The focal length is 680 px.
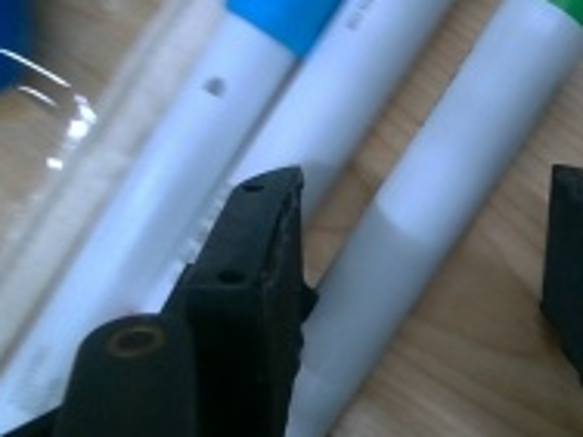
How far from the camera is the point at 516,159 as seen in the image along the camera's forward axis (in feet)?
0.360

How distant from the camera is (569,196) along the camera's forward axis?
0.080 m

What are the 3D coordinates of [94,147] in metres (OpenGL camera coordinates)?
(-0.034, 0.013, -0.122)

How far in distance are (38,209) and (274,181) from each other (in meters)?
0.052

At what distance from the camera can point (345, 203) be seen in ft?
0.386

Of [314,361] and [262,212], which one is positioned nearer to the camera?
[262,212]

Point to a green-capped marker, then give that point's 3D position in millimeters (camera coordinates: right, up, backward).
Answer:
(460, 172), at (26, 7, -100)

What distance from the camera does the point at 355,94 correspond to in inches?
4.13

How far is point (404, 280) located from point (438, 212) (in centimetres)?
1.2

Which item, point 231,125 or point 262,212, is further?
point 231,125

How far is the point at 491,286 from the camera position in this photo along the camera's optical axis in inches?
4.35

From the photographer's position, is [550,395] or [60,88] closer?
[550,395]

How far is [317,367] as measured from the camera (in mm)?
106

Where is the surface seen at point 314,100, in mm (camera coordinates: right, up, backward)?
(4, 19, -107)

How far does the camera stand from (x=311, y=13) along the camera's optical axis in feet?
0.347

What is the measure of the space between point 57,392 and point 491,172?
0.079 metres

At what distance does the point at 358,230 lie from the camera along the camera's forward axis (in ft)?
0.346

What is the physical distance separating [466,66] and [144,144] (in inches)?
2.22

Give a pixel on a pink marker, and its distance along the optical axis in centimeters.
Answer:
(395, 32), 10.3 centimeters
